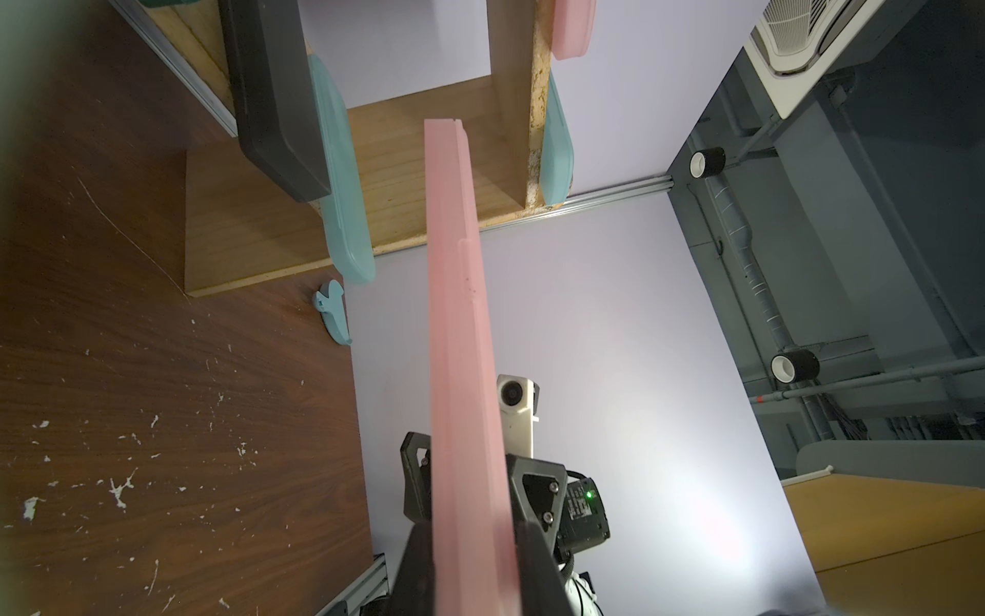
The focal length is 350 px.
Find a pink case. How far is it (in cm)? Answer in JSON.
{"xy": [566, 41], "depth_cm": 22.7}
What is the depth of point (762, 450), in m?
0.78
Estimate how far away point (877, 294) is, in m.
1.53
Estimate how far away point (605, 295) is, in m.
0.89
